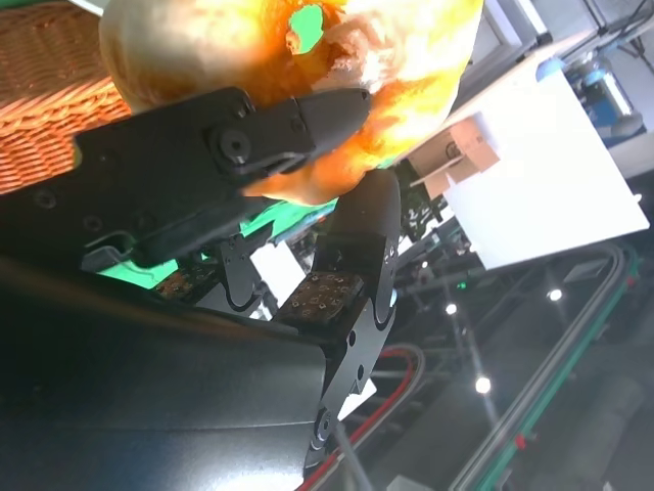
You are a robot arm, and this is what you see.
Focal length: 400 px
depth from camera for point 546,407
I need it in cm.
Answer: Approx. 329.1 cm.
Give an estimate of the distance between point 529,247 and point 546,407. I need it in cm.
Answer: Approx. 151.7 cm.
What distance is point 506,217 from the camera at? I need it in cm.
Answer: Approx. 276.4 cm.
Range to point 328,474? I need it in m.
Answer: Approx. 4.197 m.
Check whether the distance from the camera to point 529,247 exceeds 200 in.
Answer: No.
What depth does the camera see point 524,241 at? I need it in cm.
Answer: Approx. 274.6 cm.
